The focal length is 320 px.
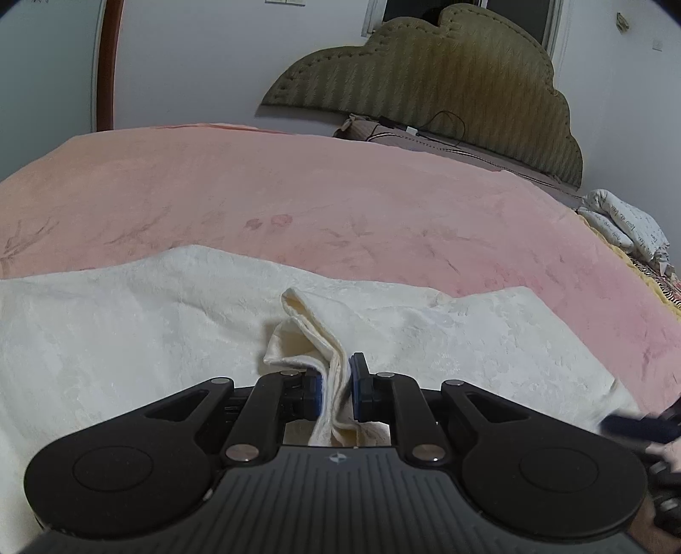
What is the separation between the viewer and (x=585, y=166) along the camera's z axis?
148.8 centimetres

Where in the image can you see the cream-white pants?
(128, 324)

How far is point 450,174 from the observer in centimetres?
56.0

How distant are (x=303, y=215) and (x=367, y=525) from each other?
0.274 metres

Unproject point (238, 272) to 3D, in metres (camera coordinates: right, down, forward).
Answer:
(-0.059, -0.007, 0.184)

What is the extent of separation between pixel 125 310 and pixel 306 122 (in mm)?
1256

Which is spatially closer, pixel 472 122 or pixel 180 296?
pixel 180 296

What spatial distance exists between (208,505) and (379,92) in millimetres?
1394

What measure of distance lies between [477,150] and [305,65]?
0.896 metres

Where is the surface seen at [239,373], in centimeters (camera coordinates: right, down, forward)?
(-4.6, 4.3, 14.2)

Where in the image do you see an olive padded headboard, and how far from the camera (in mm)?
(447, 98), 1176 mm

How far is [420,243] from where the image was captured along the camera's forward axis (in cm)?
30.4

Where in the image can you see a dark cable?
(464, 128)

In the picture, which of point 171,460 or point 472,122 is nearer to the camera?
point 171,460

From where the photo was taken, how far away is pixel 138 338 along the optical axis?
140 millimetres

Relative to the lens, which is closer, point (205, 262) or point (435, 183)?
point (205, 262)

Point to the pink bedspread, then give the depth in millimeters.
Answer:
(341,200), 338 millimeters

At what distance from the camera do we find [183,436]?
6.1cm

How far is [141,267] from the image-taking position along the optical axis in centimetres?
17.8

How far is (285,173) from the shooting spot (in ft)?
1.212

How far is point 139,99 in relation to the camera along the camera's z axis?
0.949 meters
